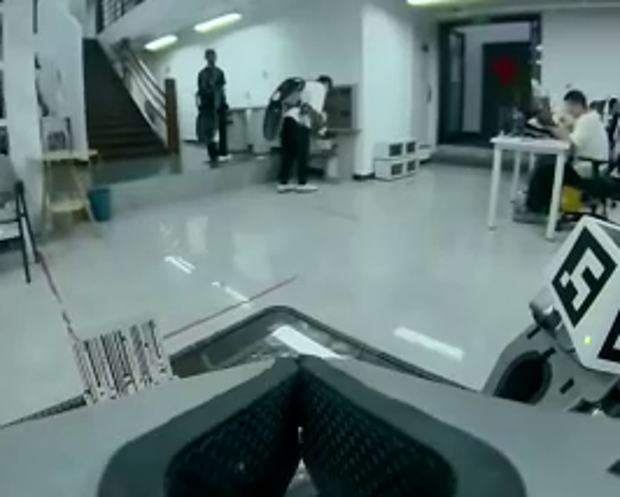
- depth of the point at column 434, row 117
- I'd say 5.66 m.
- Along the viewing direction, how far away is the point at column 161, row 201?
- The point at column 161, row 201 sits about 3.52 m away.
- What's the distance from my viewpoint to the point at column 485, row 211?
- The camera is 3.34 m from the point at column 485, row 211.
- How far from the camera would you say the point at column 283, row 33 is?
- I'd say 4.43 m.
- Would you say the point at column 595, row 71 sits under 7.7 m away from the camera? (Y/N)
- Y.
